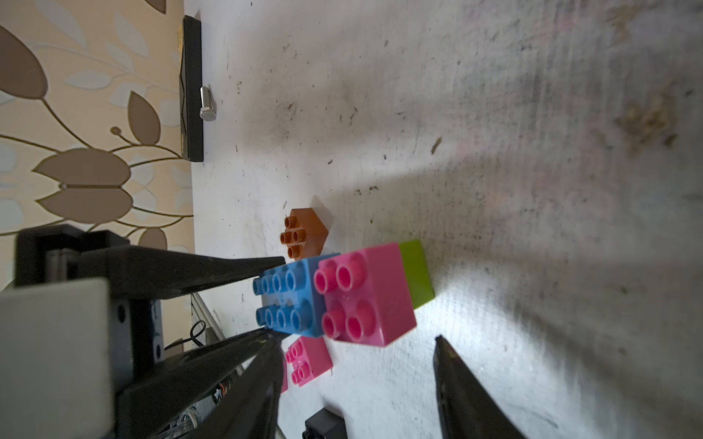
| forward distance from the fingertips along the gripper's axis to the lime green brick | 0.038 m |
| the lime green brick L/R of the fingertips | right |
